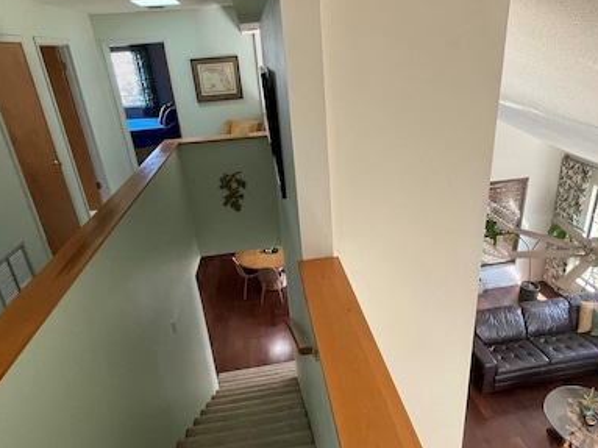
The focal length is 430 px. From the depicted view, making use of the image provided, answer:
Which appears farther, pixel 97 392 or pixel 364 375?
pixel 97 392

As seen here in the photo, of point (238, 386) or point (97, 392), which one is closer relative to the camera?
point (97, 392)

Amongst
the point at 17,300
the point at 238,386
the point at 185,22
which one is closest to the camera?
the point at 17,300

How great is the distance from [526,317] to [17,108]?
6006 mm

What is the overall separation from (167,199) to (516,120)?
16.0ft

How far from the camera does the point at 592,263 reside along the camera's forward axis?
3245 mm

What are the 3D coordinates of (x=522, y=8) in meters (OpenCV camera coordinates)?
(0.86, -0.83, 1.62)

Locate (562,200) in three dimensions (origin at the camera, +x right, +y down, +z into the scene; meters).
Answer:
(4.49, -0.40, 7.14)

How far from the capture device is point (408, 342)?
2.13 meters

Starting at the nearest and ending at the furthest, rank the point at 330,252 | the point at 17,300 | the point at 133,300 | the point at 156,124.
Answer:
the point at 17,300 < the point at 330,252 < the point at 133,300 < the point at 156,124

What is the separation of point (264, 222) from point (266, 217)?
0.05 metres

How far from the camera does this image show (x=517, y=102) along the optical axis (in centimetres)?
409

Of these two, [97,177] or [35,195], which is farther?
[97,177]

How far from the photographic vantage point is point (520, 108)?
14.5ft

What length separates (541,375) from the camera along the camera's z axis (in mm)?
5084

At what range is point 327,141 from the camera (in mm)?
1658

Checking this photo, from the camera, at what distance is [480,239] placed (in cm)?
197

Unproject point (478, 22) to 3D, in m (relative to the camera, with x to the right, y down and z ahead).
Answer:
(0.67, -0.75, 1.59)

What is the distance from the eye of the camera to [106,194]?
5.25 meters

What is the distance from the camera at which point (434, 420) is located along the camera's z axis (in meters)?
2.35

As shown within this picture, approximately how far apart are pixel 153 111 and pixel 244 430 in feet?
24.1

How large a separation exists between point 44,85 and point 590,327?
6.76 metres

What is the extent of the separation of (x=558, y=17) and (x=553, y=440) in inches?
178
